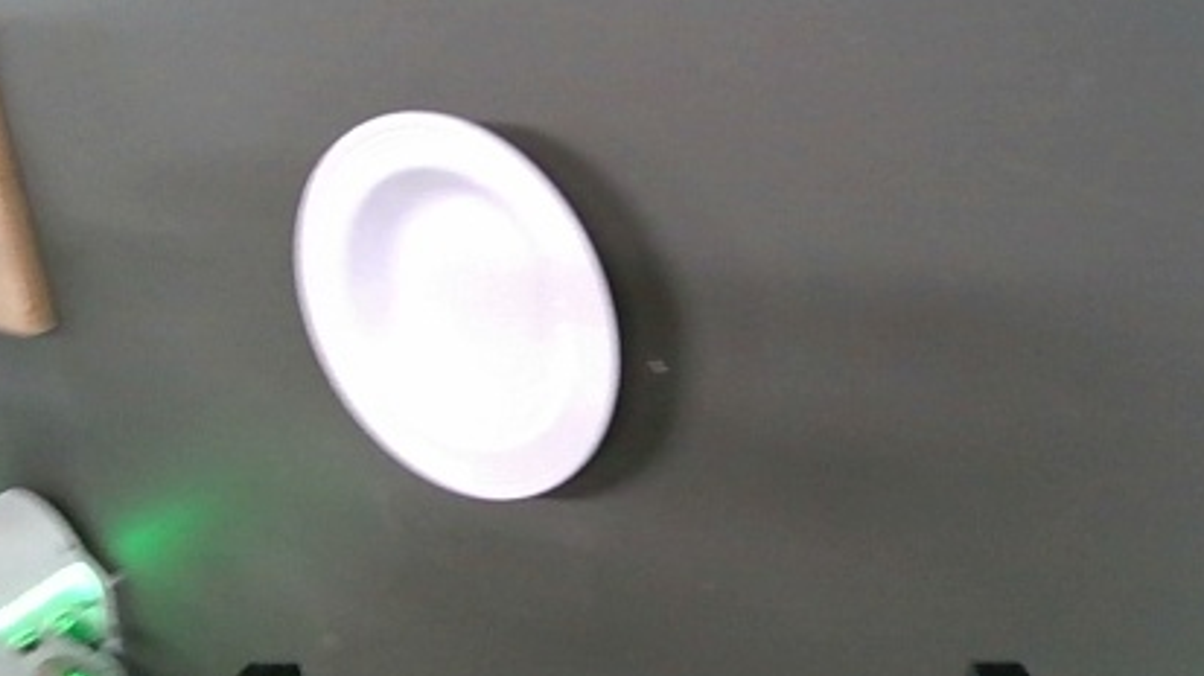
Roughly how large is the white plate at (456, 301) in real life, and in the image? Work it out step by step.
Physical span ~ 21.7 cm
Edge pixels: (365, 123), (548, 488)
Span in the image = sqrt((548 - 365)**2 + (488 - 123)**2) = 408 px
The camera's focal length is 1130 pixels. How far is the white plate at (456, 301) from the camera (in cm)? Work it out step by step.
Distance = focal length * physical span / span in the image = 1130 * 21.7 / 408 = 60.1 cm
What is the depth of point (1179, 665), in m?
0.501
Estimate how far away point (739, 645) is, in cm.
62.5
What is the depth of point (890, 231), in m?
0.504
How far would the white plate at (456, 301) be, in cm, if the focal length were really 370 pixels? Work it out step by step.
Distance = focal length * physical span / span in the image = 370 * 21.7 / 408 = 19.7 cm
